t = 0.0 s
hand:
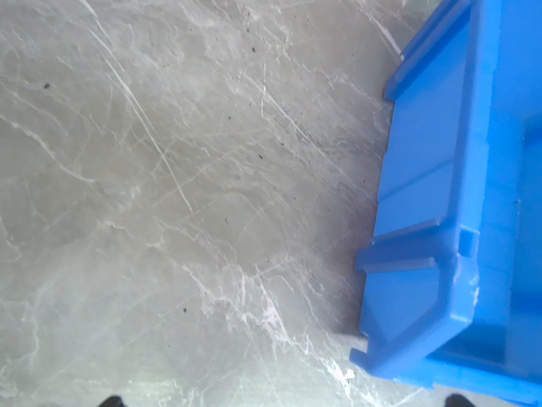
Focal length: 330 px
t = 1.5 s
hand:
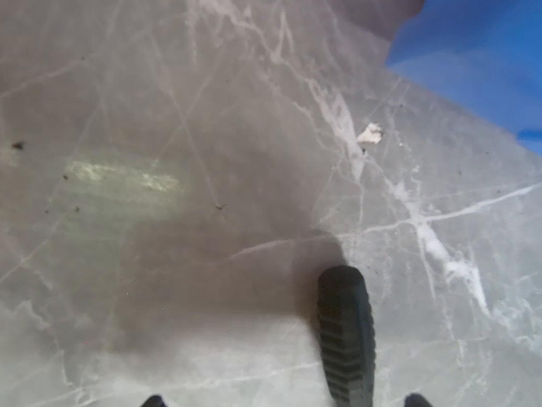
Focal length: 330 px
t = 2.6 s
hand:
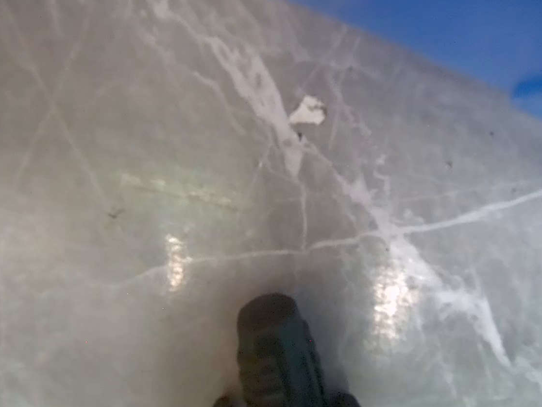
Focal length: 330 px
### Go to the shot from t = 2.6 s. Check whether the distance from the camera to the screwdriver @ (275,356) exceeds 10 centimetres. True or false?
false

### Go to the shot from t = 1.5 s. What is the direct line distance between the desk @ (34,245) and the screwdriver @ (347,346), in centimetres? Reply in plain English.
~10.1 centimetres

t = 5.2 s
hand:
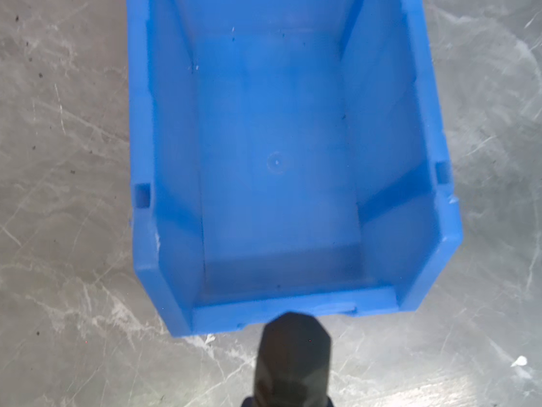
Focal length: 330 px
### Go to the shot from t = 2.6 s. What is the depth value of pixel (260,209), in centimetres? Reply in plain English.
I'd estimate 8.1 centimetres.

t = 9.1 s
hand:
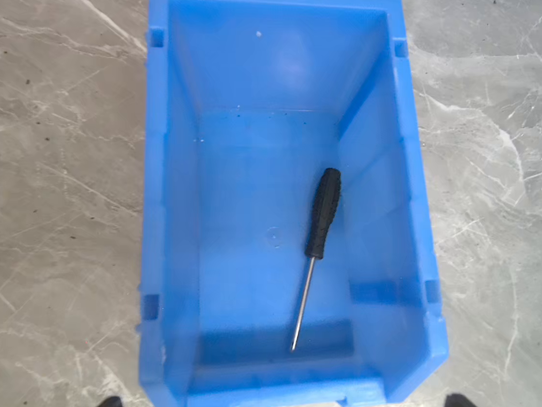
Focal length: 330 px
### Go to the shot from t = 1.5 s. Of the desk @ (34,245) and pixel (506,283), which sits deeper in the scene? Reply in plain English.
Pixel (506,283), it's more distant.

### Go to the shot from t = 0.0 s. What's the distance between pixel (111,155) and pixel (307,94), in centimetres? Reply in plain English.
I'd say 15.0 centimetres.

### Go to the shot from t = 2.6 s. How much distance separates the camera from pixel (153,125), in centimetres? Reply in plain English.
Roughly 7.8 centimetres from the viewpoint.

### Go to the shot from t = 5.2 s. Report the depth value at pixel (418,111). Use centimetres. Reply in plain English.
About 17.0 centimetres from the camera.

